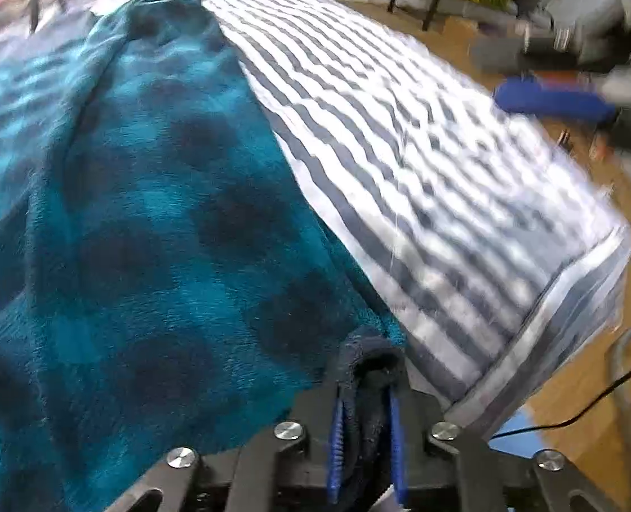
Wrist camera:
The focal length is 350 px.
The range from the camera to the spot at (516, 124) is 28.7 cm.
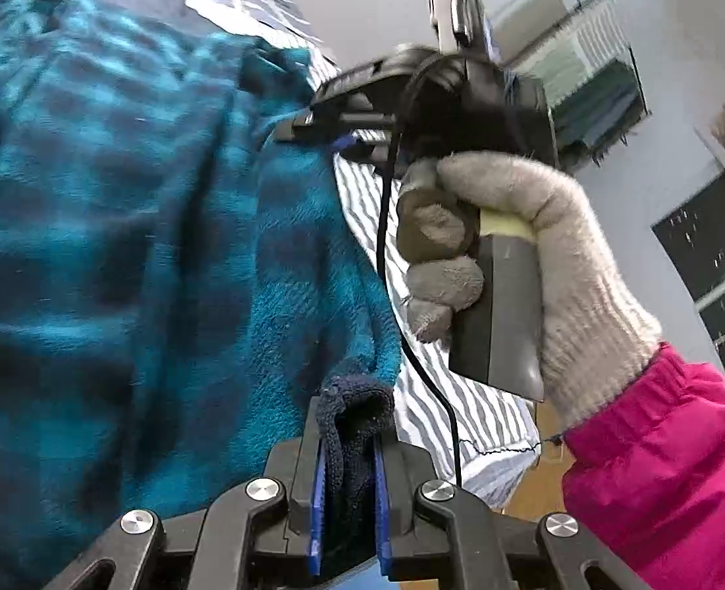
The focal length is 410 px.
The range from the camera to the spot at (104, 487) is 12.6 cm.
